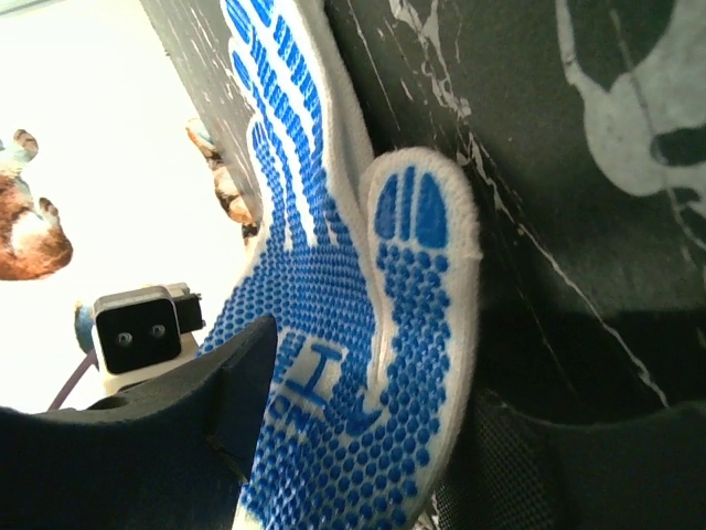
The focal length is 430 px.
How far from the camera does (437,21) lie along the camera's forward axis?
70 mm

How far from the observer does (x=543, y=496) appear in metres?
0.049

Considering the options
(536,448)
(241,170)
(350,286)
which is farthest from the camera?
(241,170)

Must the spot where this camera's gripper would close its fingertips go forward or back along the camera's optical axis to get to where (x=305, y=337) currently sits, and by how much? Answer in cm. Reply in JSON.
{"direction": "back", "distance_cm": 1.8}

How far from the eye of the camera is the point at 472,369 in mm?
84

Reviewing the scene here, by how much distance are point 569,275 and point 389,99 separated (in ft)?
0.179

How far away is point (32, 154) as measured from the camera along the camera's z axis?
66.5cm

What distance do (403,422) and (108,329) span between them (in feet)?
0.662

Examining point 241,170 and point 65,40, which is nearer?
point 241,170

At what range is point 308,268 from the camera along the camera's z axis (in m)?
0.135

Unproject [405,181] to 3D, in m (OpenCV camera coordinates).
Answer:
(0.011, -0.018, 0.090)

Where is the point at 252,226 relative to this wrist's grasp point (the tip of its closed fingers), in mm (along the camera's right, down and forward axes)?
(-172, -93, 596)

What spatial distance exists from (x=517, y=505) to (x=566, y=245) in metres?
0.039

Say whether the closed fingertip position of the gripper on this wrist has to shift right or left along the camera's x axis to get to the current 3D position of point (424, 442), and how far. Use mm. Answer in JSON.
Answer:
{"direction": "right", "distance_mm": 17}

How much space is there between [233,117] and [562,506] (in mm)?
346

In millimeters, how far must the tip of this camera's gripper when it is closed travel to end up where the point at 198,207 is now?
643

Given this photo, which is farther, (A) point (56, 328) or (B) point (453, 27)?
(A) point (56, 328)

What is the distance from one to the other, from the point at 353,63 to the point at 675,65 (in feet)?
0.252

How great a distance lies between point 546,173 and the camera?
0.065 metres

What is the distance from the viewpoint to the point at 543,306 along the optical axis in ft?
0.269

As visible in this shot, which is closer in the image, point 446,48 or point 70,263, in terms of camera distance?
point 446,48

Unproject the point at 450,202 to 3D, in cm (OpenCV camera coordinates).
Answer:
(1.8, -1.3, 8.1)

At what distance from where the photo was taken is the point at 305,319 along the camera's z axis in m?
0.134

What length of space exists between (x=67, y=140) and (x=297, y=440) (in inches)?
29.64

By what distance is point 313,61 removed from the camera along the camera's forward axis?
106mm

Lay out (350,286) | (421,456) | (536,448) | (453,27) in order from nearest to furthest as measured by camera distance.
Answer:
(536,448) < (453,27) < (421,456) < (350,286)

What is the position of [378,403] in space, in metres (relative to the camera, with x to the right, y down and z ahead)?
(0.006, 0.031, 0.101)
